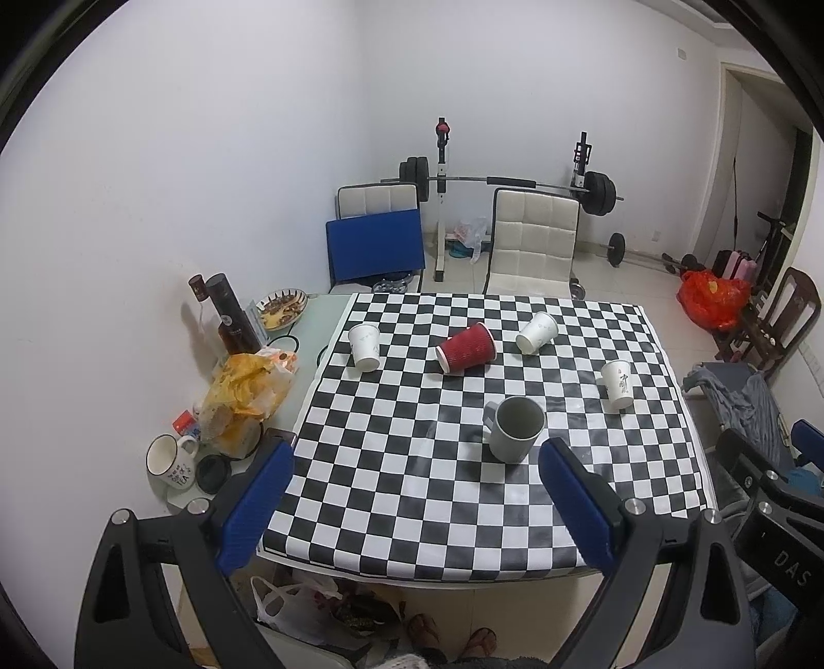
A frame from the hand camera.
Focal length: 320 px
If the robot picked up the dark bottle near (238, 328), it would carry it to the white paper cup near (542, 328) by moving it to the right in the frame.
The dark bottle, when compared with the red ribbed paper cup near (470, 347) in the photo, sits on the left.
